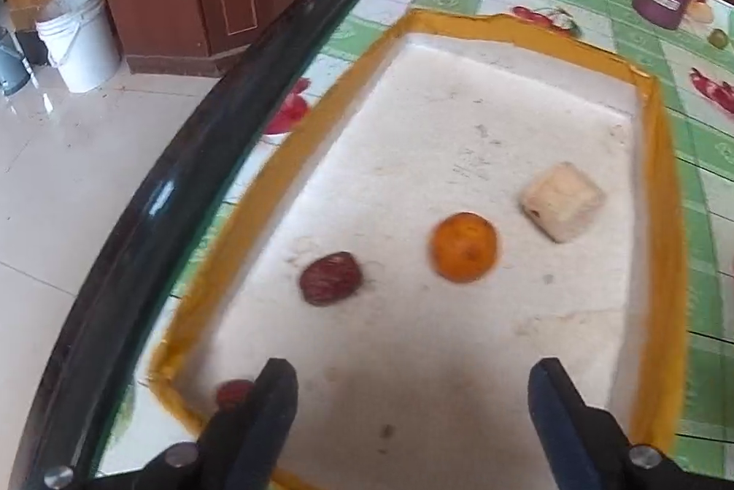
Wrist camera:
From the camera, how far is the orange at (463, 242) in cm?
The orange at (463, 242) sits about 19.4 cm away.
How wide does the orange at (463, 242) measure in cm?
About 3.1 cm across.
